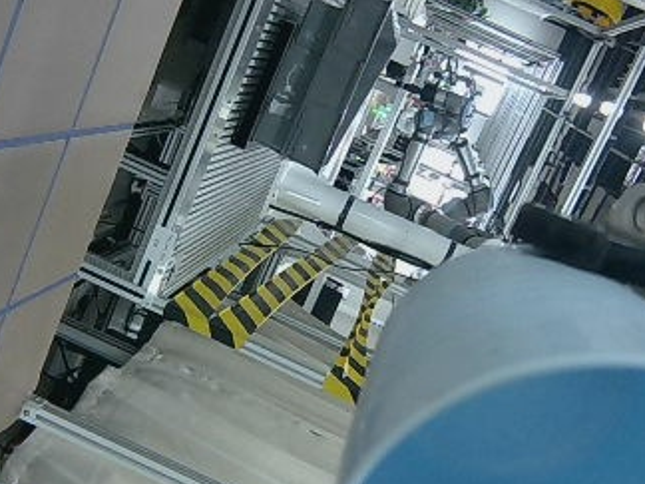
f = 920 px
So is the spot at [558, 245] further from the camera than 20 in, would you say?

No

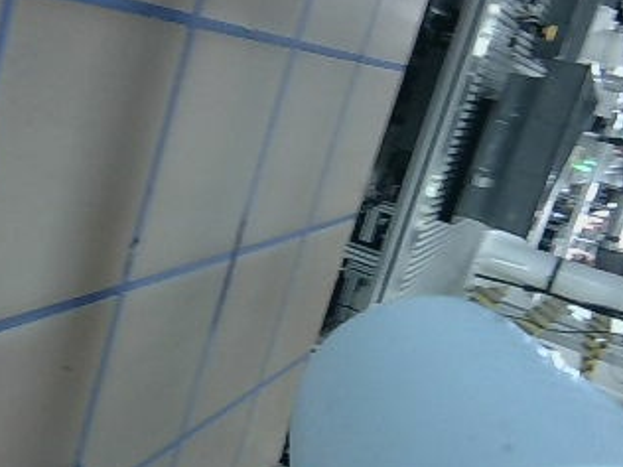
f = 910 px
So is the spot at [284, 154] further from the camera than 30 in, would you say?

Yes

